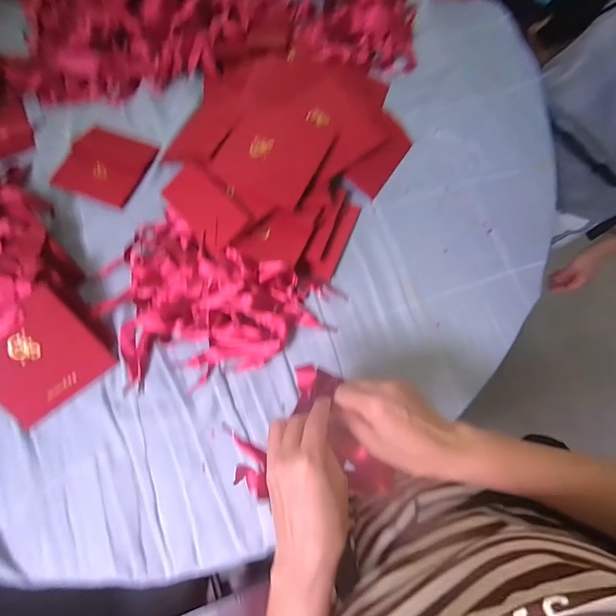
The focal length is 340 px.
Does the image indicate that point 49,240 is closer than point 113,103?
Yes

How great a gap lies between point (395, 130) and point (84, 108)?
1.801 feet

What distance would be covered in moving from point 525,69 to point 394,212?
1.247ft

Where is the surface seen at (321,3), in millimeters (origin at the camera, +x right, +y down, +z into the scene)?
(27, -604, 673)

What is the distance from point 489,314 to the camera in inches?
19.30

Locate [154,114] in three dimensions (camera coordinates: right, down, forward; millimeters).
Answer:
(-273, -343, 602)

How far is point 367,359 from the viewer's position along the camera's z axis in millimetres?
468

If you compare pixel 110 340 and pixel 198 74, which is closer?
pixel 110 340

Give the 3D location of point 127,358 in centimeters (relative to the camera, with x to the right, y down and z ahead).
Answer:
(-25.0, 7.1, 47.0)

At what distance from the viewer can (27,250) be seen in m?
0.46

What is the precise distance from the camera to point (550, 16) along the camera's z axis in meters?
1.17

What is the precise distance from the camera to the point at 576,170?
2.190 ft

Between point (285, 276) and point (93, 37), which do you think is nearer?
point (285, 276)

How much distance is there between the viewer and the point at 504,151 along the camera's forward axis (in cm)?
56.6

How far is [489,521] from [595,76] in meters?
0.70

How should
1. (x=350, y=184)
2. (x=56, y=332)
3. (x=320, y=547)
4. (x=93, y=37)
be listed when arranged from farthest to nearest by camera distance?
1. (x=93, y=37)
2. (x=350, y=184)
3. (x=56, y=332)
4. (x=320, y=547)

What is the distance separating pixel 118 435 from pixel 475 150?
696 mm

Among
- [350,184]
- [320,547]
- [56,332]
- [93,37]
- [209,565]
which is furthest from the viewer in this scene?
[93,37]

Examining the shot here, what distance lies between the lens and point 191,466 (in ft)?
1.41

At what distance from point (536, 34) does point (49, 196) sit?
1648 mm

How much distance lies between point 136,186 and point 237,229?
0.22m

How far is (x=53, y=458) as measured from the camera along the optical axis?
43.6 centimetres

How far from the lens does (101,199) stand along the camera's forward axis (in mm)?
551
